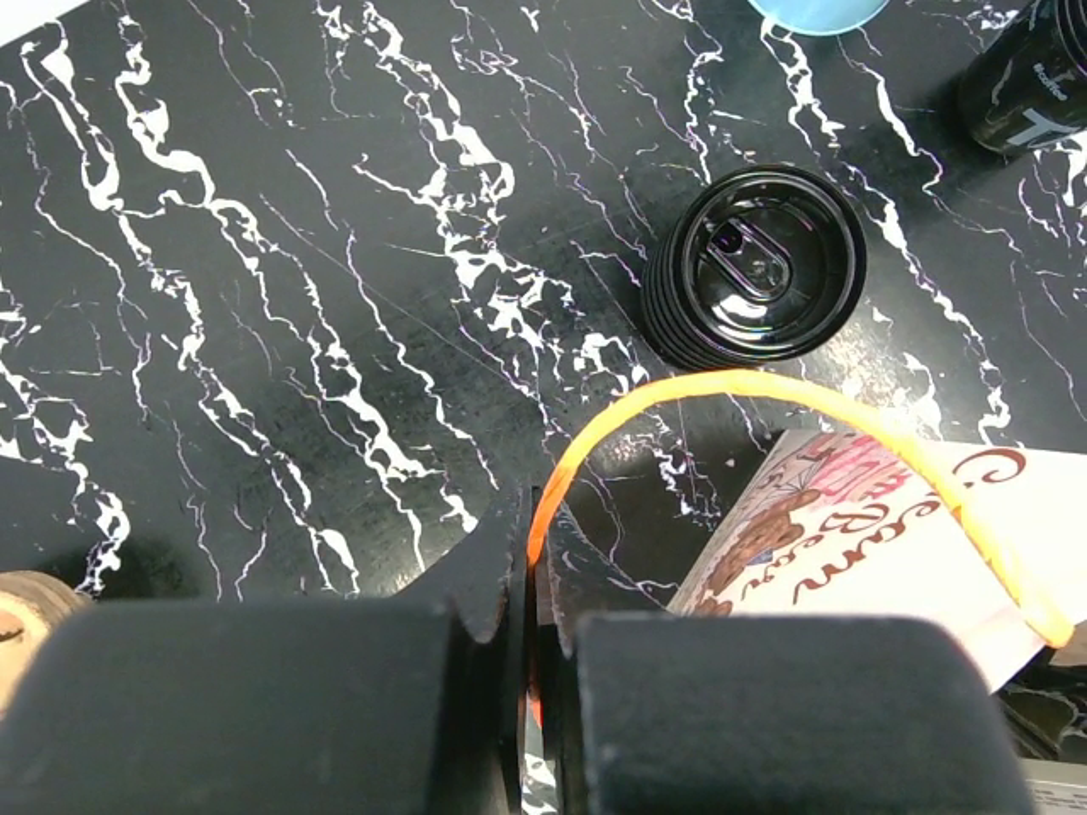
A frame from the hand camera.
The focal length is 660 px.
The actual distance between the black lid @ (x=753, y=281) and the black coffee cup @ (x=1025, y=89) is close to eighteen centimetres.
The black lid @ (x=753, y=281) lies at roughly thirty-two centimetres from the camera.
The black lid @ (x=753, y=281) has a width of ten centimetres.
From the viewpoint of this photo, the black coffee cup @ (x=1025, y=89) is thirty-three centimetres away.
